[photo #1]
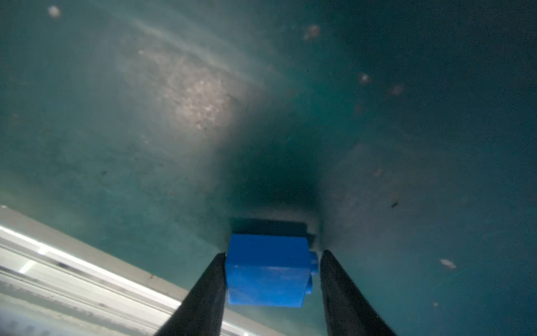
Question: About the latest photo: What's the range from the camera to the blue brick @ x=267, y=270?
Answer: Approximately 8.2 cm.

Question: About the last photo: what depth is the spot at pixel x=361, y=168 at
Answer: The camera is 7.8 cm from the spot at pixel x=361, y=168.

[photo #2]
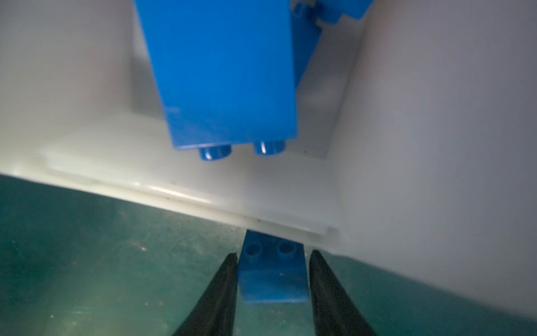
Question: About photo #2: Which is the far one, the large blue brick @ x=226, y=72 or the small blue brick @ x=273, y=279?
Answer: Looks like the small blue brick.

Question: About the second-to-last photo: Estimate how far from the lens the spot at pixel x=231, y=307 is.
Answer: About 13.3 cm from the camera.

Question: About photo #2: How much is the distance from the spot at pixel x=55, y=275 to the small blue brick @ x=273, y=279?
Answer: Estimated: 17.7 cm.

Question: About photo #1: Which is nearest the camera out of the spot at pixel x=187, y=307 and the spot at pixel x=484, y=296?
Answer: The spot at pixel x=187, y=307 is nearer.

